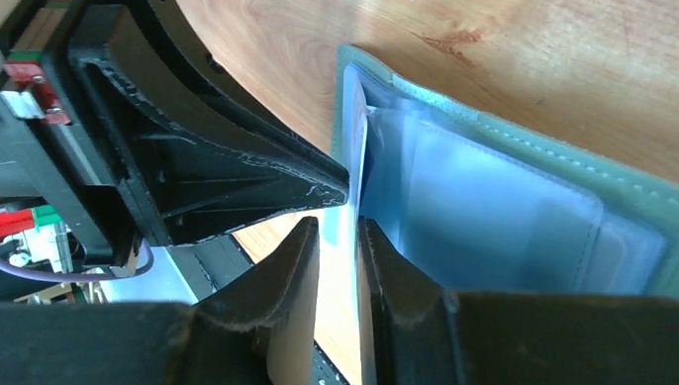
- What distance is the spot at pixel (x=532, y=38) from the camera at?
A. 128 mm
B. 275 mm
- A
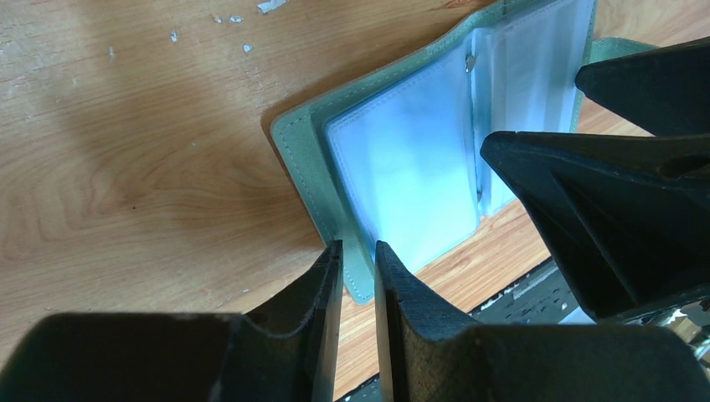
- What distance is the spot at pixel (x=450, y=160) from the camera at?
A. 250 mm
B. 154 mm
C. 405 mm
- B
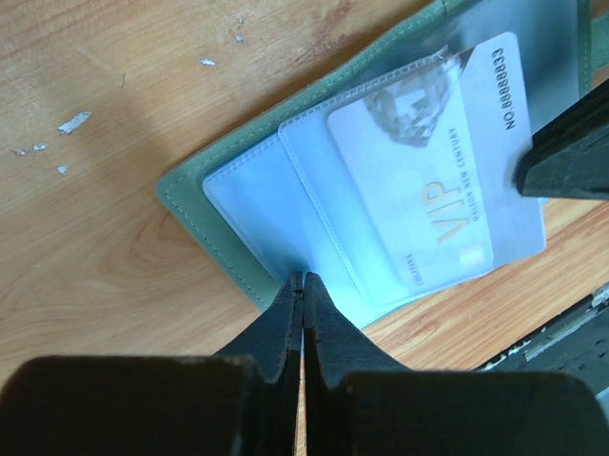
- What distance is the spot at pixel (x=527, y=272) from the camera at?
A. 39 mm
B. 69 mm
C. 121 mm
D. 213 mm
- D
